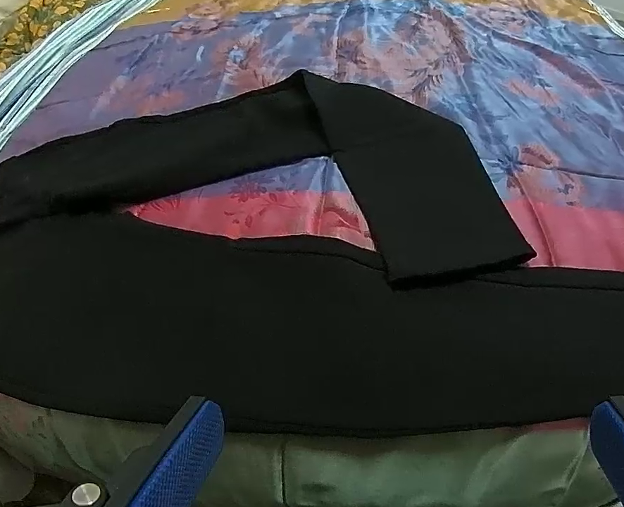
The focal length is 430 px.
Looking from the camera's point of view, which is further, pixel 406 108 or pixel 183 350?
pixel 406 108

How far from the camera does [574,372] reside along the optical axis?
26.4 centimetres

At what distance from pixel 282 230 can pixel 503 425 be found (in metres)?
0.268

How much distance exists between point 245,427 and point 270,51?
652 millimetres

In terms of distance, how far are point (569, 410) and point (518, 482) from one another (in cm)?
6.5

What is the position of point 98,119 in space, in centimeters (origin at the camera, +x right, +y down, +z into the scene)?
(-37.5, -22.8, 66.4)

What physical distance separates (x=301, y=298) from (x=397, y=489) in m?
0.167

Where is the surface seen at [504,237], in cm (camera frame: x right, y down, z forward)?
(17.5, -1.6, 37.1)

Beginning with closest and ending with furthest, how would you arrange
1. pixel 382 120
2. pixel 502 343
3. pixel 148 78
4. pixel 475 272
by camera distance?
pixel 502 343 → pixel 475 272 → pixel 382 120 → pixel 148 78

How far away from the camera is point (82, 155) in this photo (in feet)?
1.923

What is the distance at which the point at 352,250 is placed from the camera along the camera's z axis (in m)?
0.389

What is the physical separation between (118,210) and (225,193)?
0.137 m

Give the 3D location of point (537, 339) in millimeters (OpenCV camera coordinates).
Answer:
(168, 65, 293)

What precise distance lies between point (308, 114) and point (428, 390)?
1.329 ft

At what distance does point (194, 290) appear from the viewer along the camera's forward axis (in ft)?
1.224

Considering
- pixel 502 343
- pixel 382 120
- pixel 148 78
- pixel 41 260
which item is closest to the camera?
pixel 502 343

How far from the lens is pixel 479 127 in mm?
494

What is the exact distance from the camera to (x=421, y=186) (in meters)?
0.434

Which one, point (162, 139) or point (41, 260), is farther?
point (162, 139)

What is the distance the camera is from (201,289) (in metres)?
0.374

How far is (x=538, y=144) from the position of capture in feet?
1.516

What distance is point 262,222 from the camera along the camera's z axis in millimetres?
435

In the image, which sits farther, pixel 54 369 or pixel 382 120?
pixel 382 120
